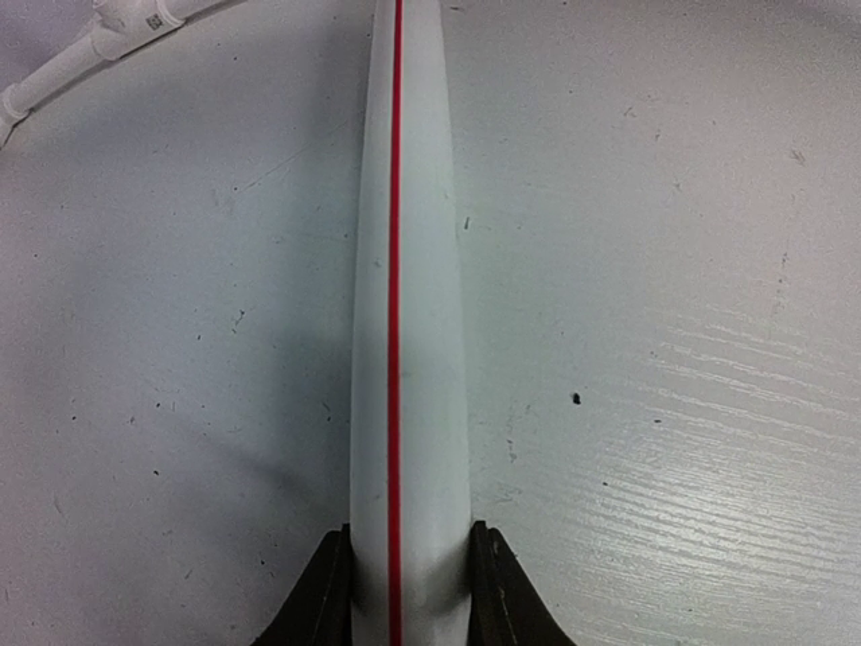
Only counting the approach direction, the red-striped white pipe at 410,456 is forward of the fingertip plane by 0.4 inches.
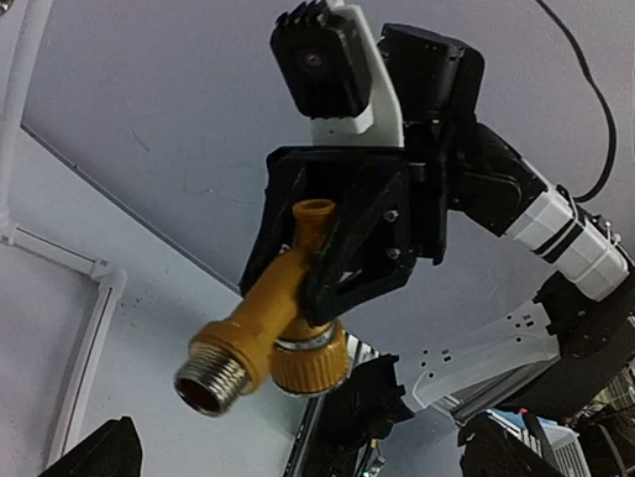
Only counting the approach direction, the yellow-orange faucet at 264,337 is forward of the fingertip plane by 2.0 inches.
